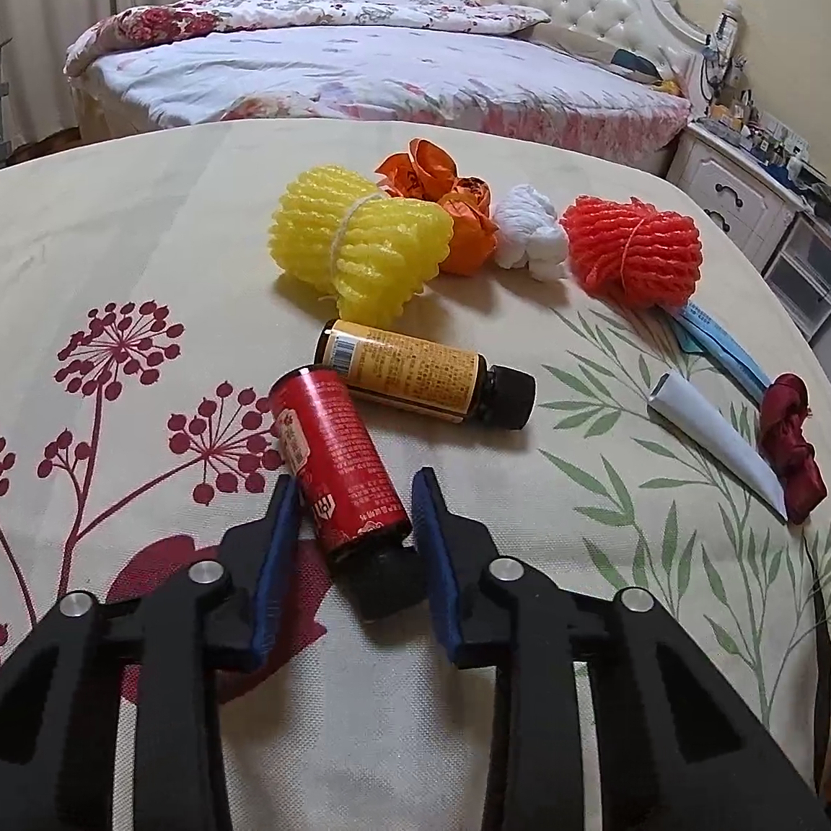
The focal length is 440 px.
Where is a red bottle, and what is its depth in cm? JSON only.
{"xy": [341, 463], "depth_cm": 11.2}
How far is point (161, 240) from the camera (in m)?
0.205
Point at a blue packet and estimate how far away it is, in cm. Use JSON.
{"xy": [723, 348], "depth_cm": 16.9}
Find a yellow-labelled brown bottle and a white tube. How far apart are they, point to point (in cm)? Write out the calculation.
Yellow-labelled brown bottle: at (420, 373), depth ≈ 13.4 cm
White tube: at (716, 441), depth ≈ 13.5 cm
Difference across the image ≈ 13.1 cm
Depth difference = 13.5 - 13.4 = 0.1 cm
Straight-line distance = √(difference across the image² + depth difference²) = √(13.1² + 0.1²) = 13.1 cm
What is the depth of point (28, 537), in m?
0.107
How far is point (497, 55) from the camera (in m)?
0.819
